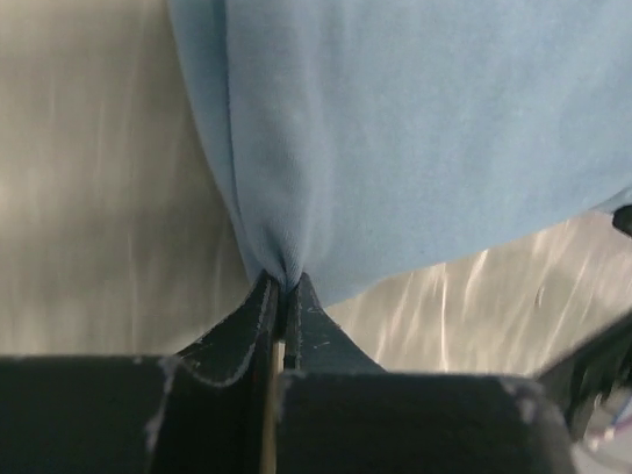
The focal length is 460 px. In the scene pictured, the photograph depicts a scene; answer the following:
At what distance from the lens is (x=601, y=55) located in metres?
0.222

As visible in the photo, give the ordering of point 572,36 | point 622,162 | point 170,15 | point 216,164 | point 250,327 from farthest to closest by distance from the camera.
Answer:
point 622,162, point 572,36, point 216,164, point 170,15, point 250,327

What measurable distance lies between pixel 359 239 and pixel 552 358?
25.2 cm

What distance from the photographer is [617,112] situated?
0.242 m

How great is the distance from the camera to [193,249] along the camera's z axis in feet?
0.499

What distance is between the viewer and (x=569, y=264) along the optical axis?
31.3cm

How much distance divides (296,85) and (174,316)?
8.8 centimetres

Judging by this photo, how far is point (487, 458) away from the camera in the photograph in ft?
0.099

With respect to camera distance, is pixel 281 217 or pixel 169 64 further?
pixel 281 217

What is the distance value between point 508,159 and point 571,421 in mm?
300

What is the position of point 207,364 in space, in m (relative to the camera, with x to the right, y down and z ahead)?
(-0.018, 0.021, 0.076)

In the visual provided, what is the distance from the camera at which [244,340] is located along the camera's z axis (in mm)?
88

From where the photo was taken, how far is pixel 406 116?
0.175m

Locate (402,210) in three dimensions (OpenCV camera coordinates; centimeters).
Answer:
(3.6, -1.1, 19.0)

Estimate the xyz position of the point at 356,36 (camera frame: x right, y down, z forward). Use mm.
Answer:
(14, -68, 152)

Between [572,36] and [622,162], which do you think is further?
[622,162]

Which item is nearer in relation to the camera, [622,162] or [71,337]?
[71,337]

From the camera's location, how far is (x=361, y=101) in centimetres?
16.2

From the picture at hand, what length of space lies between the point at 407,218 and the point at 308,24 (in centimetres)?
8.9

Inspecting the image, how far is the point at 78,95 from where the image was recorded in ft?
0.386

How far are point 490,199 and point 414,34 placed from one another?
3.61 inches

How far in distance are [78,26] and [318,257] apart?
106mm

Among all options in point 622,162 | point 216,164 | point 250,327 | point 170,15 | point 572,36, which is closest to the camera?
point 250,327
